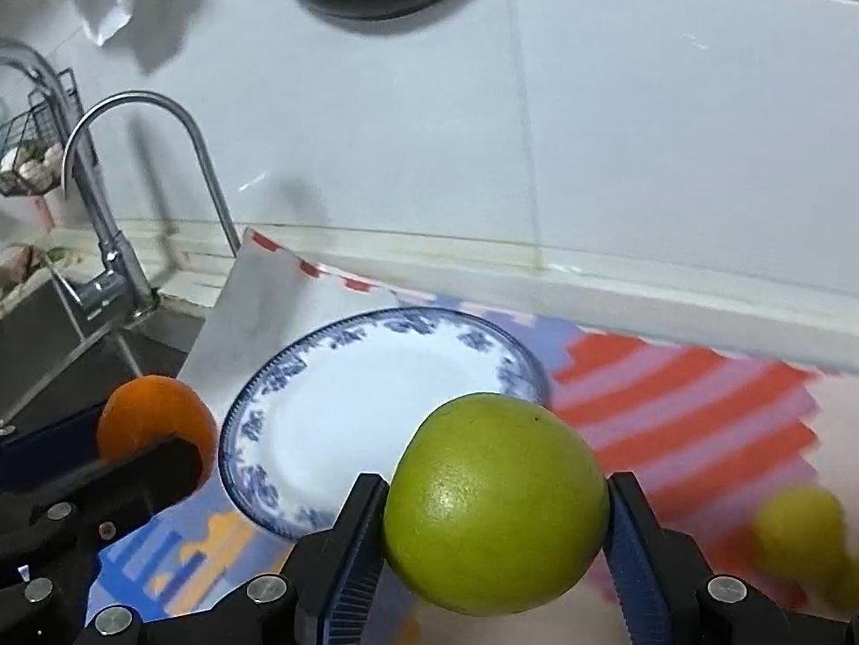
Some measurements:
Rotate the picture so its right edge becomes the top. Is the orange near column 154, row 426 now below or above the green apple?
below
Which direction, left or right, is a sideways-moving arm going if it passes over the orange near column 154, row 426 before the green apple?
right
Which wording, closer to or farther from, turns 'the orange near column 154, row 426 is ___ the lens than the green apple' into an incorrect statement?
closer to
